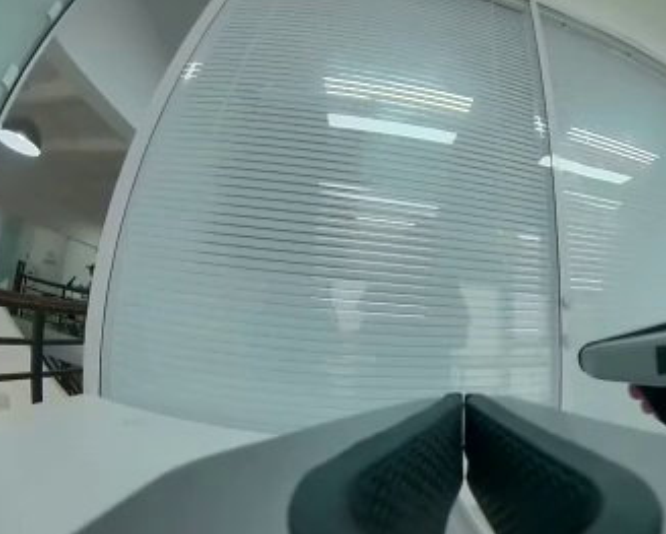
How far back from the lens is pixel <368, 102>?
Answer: 29.5 in.
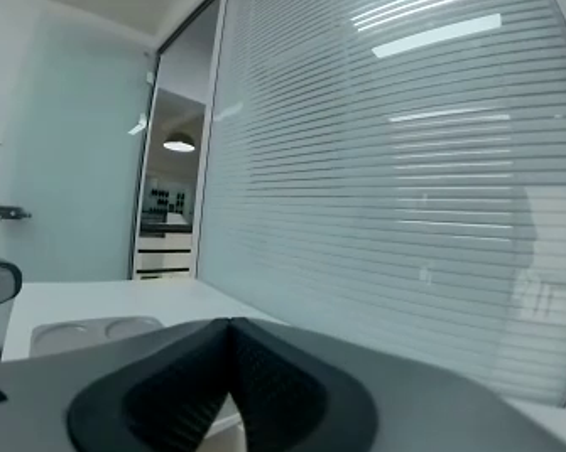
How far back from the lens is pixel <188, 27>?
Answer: 49.4 in.
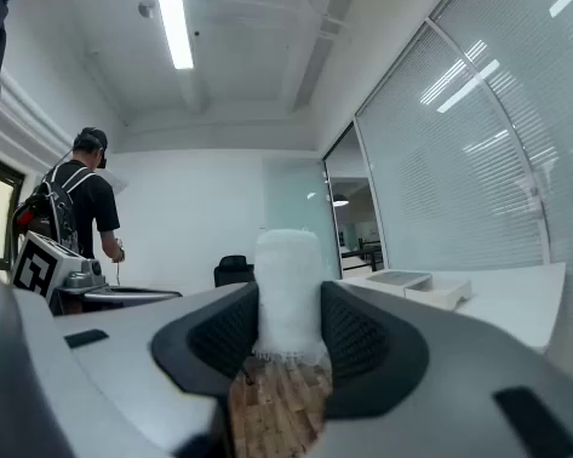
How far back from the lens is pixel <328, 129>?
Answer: 81.3 in.
